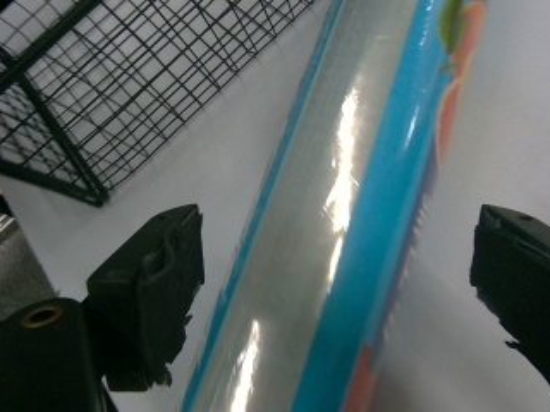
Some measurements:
What depth does the camera see the spot at <427, 366> at?
Answer:
13.7 cm.
Estimate depth: the roll at <346, 213>.
Answer:
10.6 cm.
Quick one: depth of the spot at <98, 263>?
Answer:
19.5 cm.
how far away is the spot at <356, 30> from the spot at <446, 344>
Answer:
11.8 cm.
Quick one: the spot at <446, 344> or the spot at <195, 196>, which is farther out from the camera?
Answer:
The spot at <195, 196>.
Say which is nearer to the lens: the spot at <356, 30> or the spot at <501, 277>.
Answer:
The spot at <501, 277>.
Say the depth of the spot at <444, 35>.
Answer:
11.3 cm.
Quick check: how far is the spot at <195, 196> from the roll at <346, 213>?
Answer:
10.2 cm.
